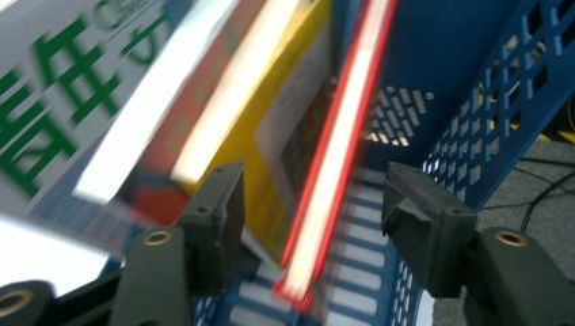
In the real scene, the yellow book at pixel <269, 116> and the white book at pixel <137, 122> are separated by 0.072 m, point to point.
